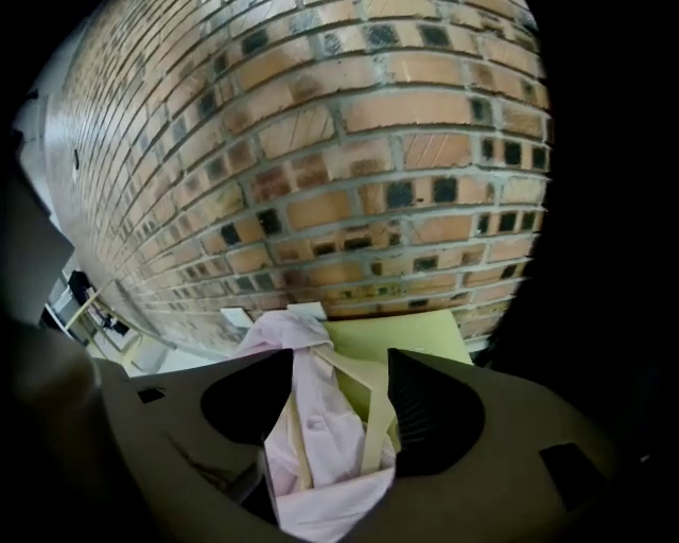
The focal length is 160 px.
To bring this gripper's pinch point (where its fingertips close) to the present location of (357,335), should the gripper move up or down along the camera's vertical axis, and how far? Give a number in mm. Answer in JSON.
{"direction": "down", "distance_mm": 99}

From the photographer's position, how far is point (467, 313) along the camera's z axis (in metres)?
0.389

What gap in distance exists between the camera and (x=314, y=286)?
14.22 inches

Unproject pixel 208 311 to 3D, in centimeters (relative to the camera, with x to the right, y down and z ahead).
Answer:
(-47.5, 13.6, 48.4)

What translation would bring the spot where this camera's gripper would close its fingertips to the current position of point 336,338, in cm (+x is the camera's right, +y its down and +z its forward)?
(0.3, 10.9, 27.7)

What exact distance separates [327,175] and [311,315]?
32.4 centimetres

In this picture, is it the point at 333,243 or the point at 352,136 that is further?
the point at 333,243

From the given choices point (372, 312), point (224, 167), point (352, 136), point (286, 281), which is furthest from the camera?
point (372, 312)

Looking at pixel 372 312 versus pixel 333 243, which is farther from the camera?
pixel 372 312

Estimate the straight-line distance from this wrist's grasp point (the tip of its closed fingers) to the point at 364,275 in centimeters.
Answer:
23.8

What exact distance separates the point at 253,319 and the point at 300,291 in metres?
0.233

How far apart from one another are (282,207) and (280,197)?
17 millimetres

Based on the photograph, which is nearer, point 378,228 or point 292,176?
point 292,176

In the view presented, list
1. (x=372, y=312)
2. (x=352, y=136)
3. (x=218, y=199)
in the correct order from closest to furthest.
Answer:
(x=352, y=136) < (x=218, y=199) < (x=372, y=312)

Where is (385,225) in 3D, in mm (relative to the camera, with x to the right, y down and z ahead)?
(81, -84, 263)

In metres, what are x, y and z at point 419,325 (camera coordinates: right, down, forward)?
(0.203, 0.128, 0.367)

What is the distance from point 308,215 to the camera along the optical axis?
0.263m

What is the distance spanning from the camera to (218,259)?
0.335 m

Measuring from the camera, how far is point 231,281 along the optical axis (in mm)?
377

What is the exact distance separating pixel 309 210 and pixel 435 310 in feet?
1.293

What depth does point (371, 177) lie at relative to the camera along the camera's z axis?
0.218 m

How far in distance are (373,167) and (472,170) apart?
164 mm

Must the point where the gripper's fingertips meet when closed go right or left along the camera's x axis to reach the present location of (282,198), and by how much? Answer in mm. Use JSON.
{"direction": "left", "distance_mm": 87}

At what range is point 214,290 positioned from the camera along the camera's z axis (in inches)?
16.01

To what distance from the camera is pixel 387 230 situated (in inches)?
10.56

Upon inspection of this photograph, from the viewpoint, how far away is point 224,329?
54.4 centimetres

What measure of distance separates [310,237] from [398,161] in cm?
19.2
